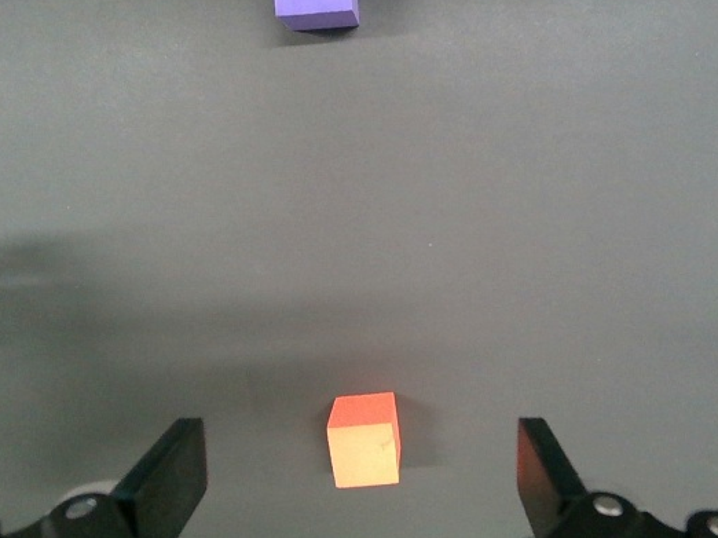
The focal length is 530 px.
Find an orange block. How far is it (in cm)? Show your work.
Position in the image: (363, 439)
Edge pixels: (360, 395), (367, 486)
Apparent size = √((367 - 360)² + (486 - 395)²) = 91 px
Actual size ≈ 8.4 cm
Depth = focal length · actual size / apparent size = 530 · 8.4 / 91 = 48.9 cm
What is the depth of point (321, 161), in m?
0.496
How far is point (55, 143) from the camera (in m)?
0.502
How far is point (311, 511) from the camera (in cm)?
57.2
